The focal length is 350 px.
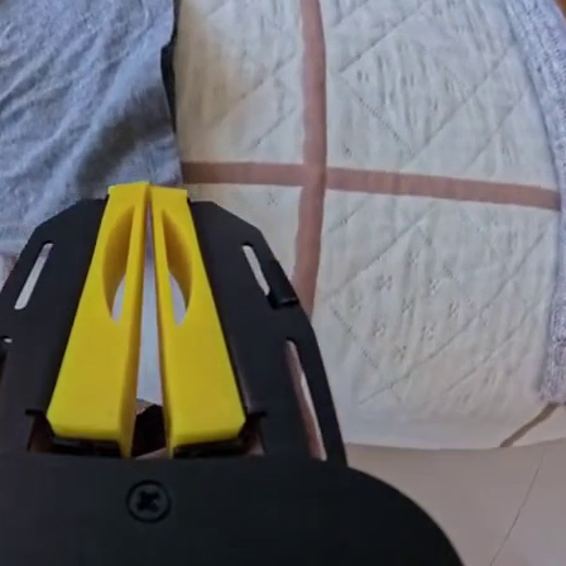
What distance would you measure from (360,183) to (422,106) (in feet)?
0.218

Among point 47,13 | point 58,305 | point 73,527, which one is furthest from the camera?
point 47,13

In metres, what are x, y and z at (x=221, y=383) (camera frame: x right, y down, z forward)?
(-0.012, 0.021, 0.071)

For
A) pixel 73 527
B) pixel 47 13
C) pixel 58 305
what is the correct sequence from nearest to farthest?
pixel 73 527 → pixel 58 305 → pixel 47 13

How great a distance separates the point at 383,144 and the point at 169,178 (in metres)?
0.126

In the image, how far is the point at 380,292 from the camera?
20.2 centimetres

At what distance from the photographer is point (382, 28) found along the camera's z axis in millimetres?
200

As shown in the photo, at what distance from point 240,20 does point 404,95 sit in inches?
4.55

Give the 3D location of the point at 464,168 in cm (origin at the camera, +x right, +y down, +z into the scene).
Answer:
(11.4, -6.3, 20.1)

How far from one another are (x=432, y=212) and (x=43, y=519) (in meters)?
0.215

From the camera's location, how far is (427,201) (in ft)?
0.657

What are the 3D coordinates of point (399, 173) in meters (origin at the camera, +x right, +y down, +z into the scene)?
(0.070, -0.060, 0.200)

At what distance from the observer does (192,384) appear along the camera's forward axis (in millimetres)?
68

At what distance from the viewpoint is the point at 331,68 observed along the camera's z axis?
0.644 ft

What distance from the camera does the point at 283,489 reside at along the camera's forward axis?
0.177 ft

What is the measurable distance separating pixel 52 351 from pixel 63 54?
228mm

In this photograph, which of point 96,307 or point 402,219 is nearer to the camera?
point 96,307

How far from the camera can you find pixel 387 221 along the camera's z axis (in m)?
0.200

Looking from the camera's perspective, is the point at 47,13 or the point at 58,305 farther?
the point at 47,13

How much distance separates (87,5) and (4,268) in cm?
20.7

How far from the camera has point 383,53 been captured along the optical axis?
0.653 feet

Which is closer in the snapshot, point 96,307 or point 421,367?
point 96,307

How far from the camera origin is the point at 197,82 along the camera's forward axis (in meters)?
0.193
